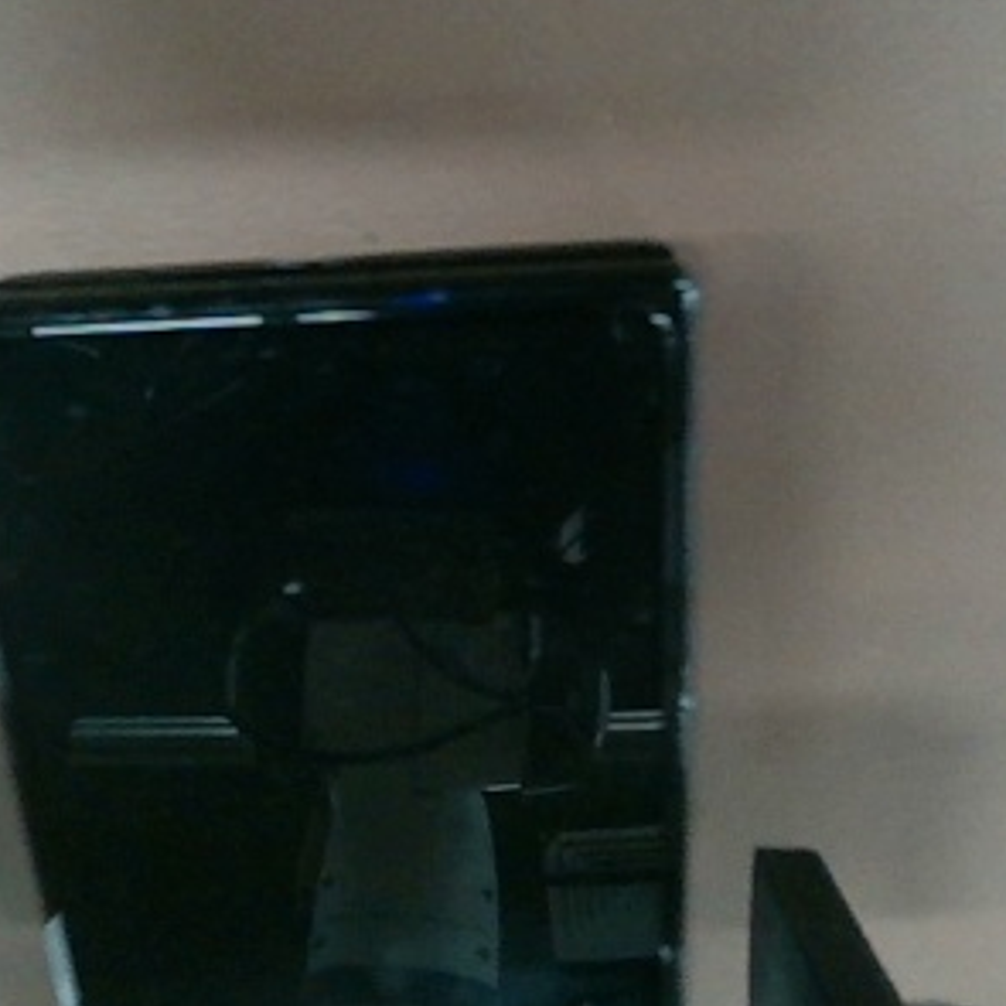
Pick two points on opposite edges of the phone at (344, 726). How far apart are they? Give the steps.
Real size ≈ 7.0 cm
Endpoints: (5, 726), (683, 726)
Size in the image = 683 - 5 = 678 px
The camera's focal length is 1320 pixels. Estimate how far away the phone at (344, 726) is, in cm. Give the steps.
Depth = focal length * real size / size in the image = 1320 * 7.0 / 678 = 13.6 cm
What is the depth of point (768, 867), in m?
0.14
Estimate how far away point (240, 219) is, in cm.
12.6
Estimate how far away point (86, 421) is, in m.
0.12
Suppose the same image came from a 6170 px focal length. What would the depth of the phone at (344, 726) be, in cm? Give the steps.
Depth = focal length * real size / size in the image = 6170 * 7.0 / 678 = 63.7 cm
